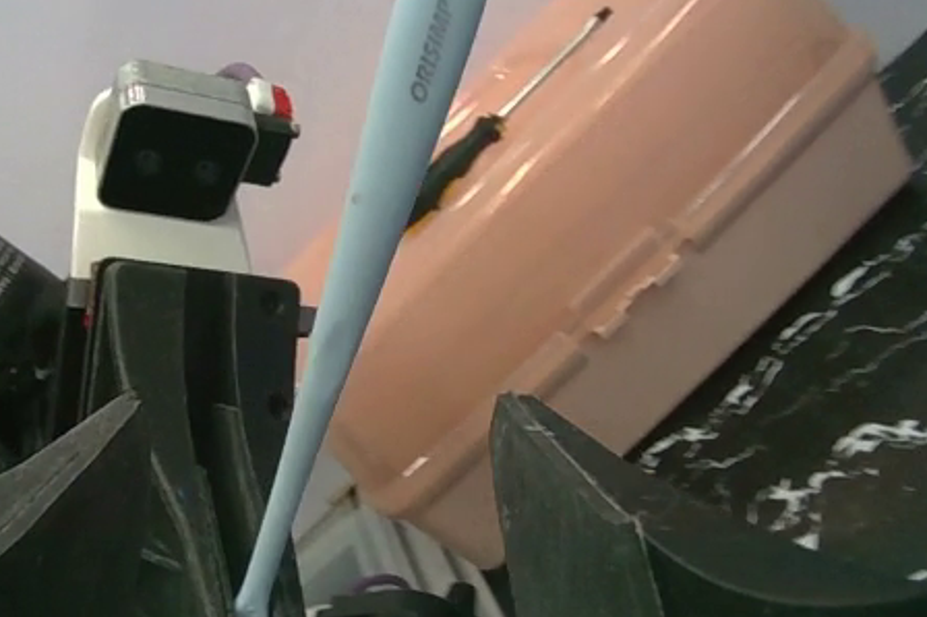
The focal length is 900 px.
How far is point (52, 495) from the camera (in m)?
0.099
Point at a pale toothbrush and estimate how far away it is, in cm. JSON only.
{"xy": [375, 203], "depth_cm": 17.1}
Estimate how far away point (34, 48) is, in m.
0.635
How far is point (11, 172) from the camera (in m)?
0.660
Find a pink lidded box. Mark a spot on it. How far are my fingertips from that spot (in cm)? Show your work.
Where the fingertips would meet: pixel (287, 403), depth ≈ 14.9 cm
Pink lidded box: pixel (613, 226), depth ≈ 53.8 cm
Forward = object depth − fingertip depth = 53.8 − 14.9 = 38.9 cm
Right of the fingertips ≈ 17.5 cm
Down from the fingertips ≈ -6.0 cm
Straight-line distance = √(forward² + right² + down²) = √(38.9² + 17.5² + (-6.0)²) = 43.1 cm
